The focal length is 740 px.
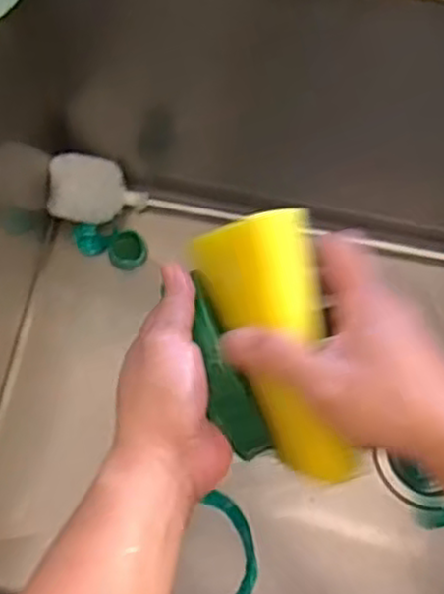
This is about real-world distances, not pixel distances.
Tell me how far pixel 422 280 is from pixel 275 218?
49.0 centimetres

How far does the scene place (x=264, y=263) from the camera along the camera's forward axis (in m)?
0.394

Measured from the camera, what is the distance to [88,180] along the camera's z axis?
0.775m

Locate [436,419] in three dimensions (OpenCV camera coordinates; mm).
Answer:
(98, 56, 356)

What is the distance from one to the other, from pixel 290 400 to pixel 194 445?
0.182 ft

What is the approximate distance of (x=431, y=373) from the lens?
0.375 meters

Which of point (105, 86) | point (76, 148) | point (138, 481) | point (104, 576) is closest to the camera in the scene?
point (104, 576)

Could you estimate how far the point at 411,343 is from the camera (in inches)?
15.04

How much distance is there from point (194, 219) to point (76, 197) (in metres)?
0.149

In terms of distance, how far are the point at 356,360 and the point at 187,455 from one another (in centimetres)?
9.8

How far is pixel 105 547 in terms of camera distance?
34.5cm

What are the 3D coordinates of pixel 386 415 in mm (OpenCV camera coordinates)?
(77, 55, 360)

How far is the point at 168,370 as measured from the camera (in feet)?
1.254

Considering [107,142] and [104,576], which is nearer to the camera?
[104,576]

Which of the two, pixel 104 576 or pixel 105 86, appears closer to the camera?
pixel 104 576

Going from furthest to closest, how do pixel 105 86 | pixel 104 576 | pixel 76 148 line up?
pixel 105 86 → pixel 76 148 → pixel 104 576

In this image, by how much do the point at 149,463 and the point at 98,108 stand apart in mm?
526

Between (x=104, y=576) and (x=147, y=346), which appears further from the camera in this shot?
(x=147, y=346)

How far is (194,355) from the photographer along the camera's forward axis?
15.63 inches

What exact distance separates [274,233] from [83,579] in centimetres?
19.4

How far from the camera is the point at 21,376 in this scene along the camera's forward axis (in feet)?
2.623

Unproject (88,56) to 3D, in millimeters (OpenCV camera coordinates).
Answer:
(-166, -301, 907)

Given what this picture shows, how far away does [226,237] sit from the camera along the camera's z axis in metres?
0.415
